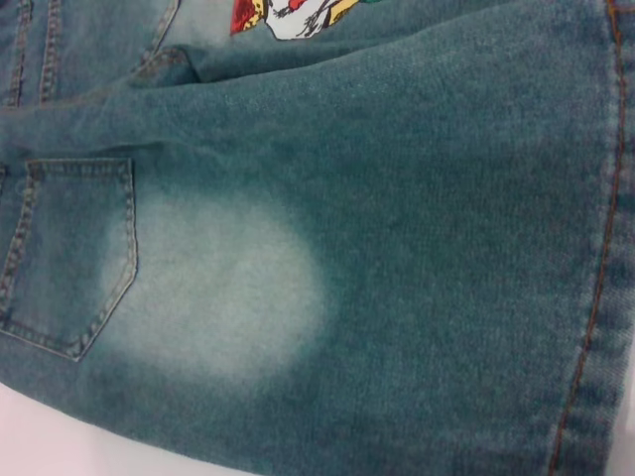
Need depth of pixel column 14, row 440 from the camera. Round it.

Looks like 0.35 m.

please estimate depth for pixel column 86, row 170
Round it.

I'd say 0.35 m.

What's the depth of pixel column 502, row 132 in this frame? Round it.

Roughly 0.21 m from the viewpoint.

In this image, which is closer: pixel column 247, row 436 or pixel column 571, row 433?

Pixel column 571, row 433, by the look of it.

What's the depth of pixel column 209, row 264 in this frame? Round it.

Estimated at 0.29 m.

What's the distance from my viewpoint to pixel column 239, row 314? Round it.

Looks like 0.27 m.

